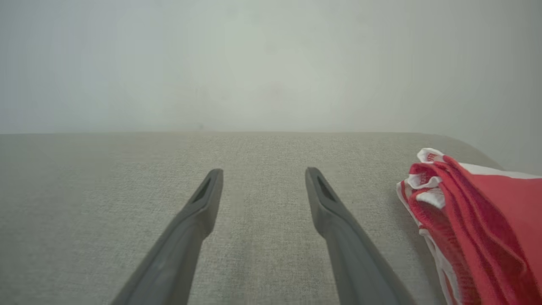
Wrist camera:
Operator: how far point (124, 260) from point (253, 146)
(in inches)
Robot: 7.1
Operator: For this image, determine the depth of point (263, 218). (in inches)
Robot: 7.5
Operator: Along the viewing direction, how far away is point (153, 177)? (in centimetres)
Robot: 22.0
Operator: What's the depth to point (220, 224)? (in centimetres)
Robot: 18.3
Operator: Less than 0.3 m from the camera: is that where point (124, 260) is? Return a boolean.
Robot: true
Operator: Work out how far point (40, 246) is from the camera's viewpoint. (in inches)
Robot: 6.0
